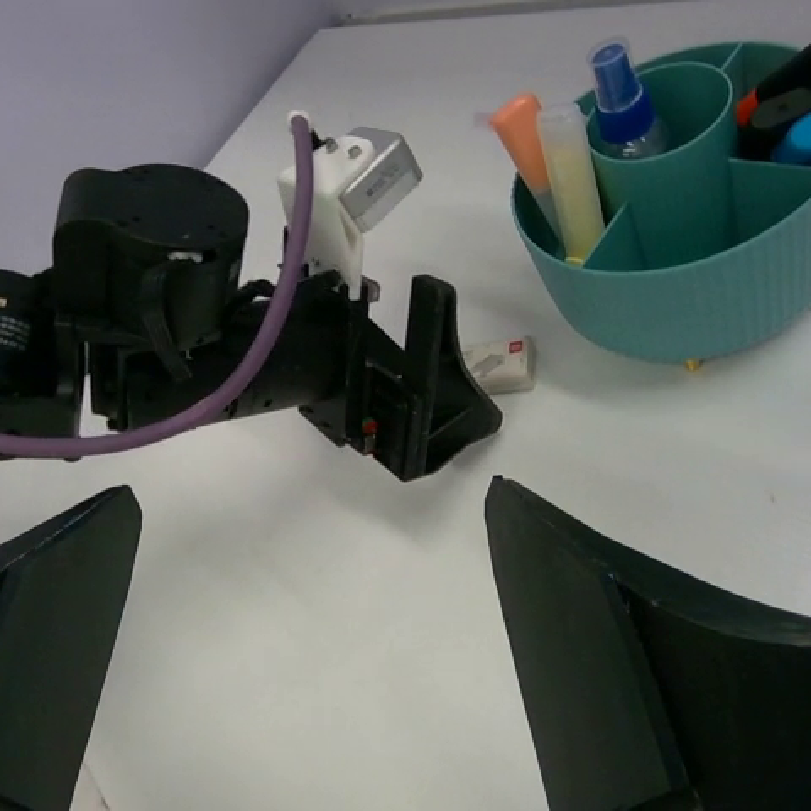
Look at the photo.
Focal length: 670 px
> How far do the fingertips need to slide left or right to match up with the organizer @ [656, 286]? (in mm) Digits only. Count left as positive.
-147
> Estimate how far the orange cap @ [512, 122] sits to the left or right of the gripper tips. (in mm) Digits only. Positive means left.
-92
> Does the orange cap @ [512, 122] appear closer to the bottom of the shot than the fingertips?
no
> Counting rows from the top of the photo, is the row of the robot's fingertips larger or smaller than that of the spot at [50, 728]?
smaller
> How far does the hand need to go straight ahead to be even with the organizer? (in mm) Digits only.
146
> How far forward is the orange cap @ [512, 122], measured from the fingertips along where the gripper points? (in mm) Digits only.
231
